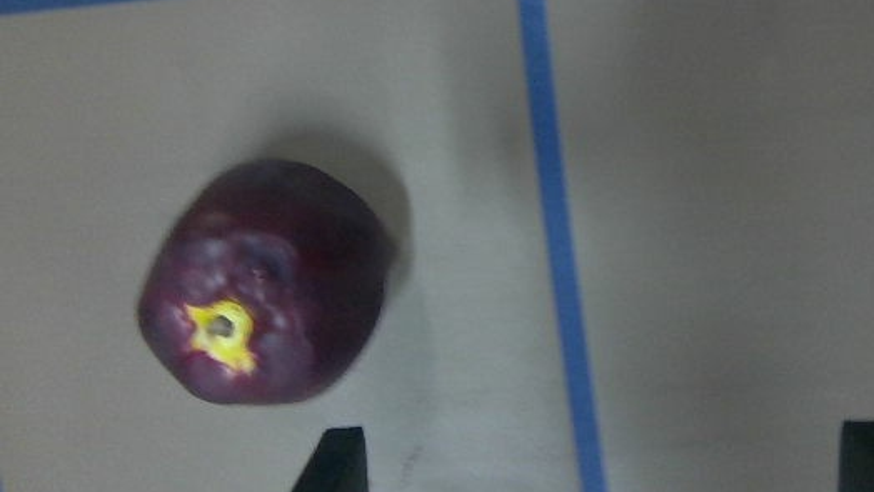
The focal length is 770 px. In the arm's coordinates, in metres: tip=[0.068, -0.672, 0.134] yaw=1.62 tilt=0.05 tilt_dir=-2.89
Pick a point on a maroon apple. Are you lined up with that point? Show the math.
Maroon apple: pixel (264, 286)
Going straight down, the gripper lands at: (577, 291)
Error right in the picture ≈ -0.096 m
Error up in the picture ≈ 0.017 m
Picture right, in the arm's axes = (cos(yaw), sin(yaw)) = (cos(1.62), sin(1.62)) = (-0.049, 0.999)
Picture up, in the arm's axes = (-sin(yaw), cos(yaw)) = (-0.999, -0.049)
Move = error right · picture right + error up · picture up = -0.096 · (-0.049, 0.999) + 0.017 · (-0.999, -0.049) = (-0.012, -0.097) m
Goal = tip + move = (0.068, -0.672) + (-0.012, -0.097) = (0.056, -0.769) m
Length of the move = √((-0.012)² + (-0.097)²) = 0.098 m
Lined up (within 0.02 m)? 0.098 ≥ 0.02, so no
